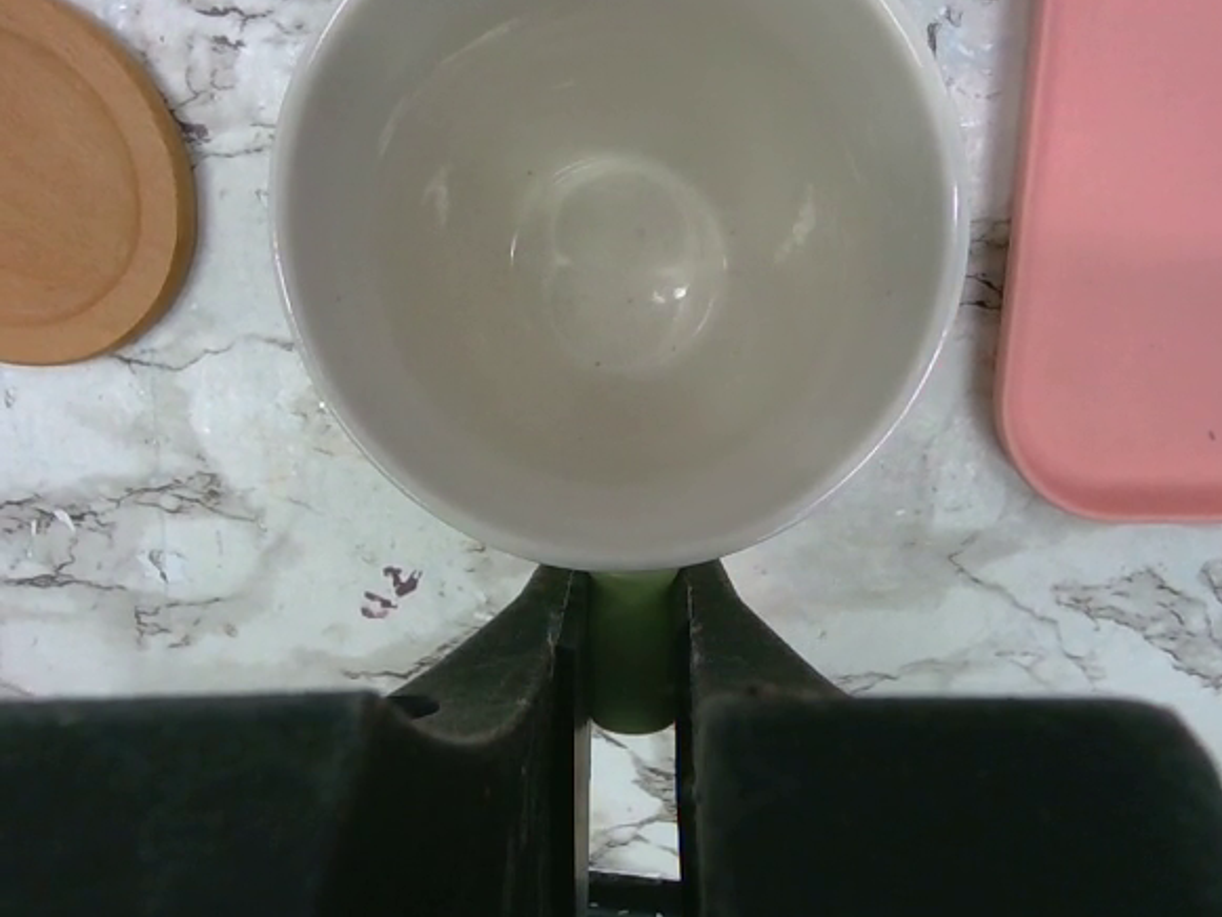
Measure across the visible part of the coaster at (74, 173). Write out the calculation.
True size ≈ 7.8 cm
Edge pixels: (98, 24), (98, 354)
Size in pixels = 354 - 24 = 330 px
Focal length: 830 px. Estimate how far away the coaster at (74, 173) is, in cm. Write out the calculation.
Distance = focal length * true size / size in pixels = 830 * 7.8 / 330 = 19.6 cm
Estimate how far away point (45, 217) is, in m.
0.199
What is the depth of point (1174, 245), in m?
0.200
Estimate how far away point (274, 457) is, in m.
0.222
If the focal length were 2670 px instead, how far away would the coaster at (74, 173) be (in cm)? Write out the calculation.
Distance = focal length * true size / size in pixels = 2670 * 7.8 / 330 = 63.1 cm
